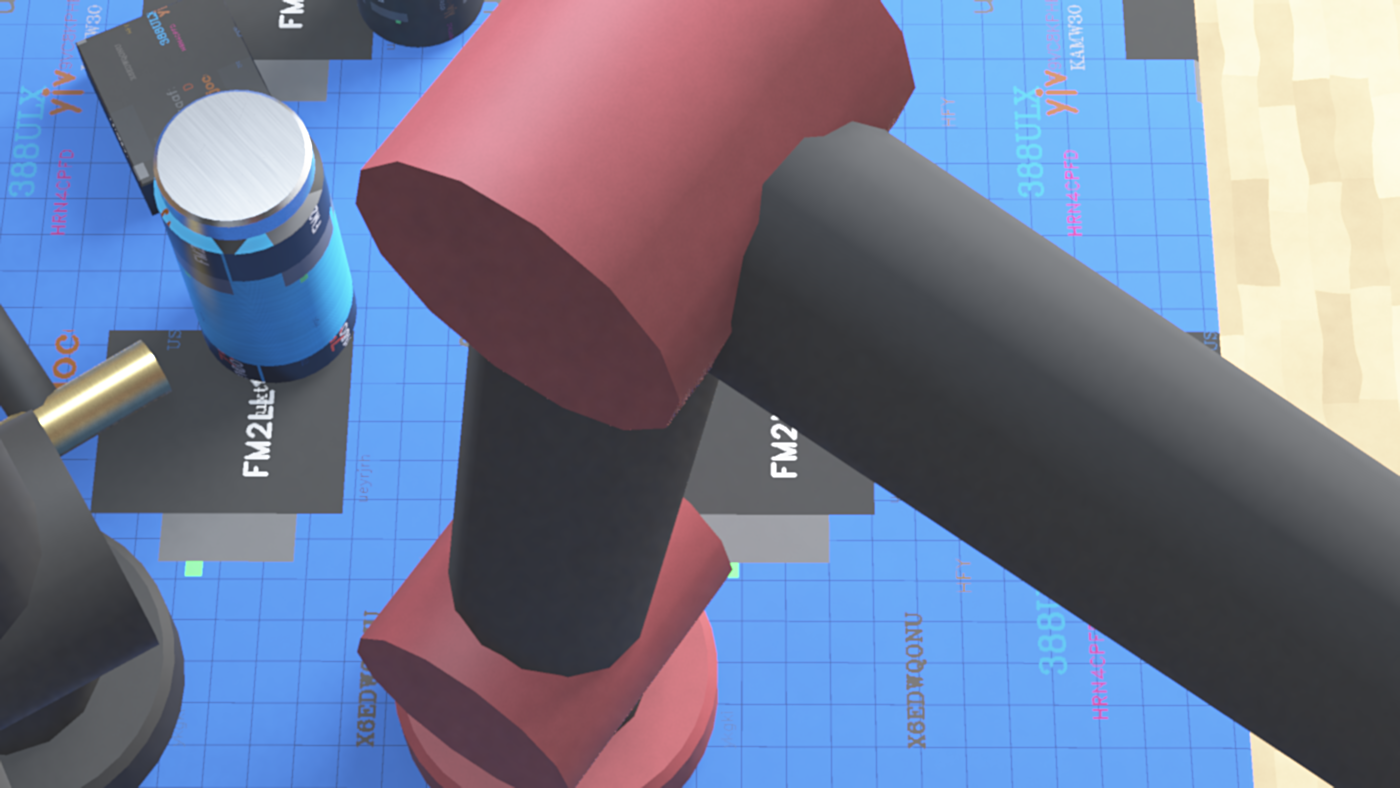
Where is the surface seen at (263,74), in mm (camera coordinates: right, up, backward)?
(-209, 153, -1435)

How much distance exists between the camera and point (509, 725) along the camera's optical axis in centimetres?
114.8

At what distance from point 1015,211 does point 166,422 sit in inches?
15.83

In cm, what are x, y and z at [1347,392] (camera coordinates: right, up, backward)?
(48.8, 0.1, -226.4)

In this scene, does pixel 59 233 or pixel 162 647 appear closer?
pixel 162 647

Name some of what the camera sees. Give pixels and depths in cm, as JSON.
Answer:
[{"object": "jar", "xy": [255, 235], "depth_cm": 124.2}]

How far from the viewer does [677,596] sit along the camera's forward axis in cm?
118.4

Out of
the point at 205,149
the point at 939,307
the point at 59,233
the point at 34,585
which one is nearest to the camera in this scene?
the point at 939,307

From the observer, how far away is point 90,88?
4.701 ft

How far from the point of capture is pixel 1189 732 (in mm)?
1287

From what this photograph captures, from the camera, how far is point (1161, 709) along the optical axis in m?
1.291

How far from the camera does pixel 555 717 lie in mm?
1152

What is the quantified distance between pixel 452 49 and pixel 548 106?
0.696 m

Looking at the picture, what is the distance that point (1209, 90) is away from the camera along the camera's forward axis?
238.0cm

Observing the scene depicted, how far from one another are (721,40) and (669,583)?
17.57 inches

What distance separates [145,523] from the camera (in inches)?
52.54

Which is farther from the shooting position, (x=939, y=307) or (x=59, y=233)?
(x=59, y=233)

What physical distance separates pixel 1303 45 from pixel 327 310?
127.6 cm
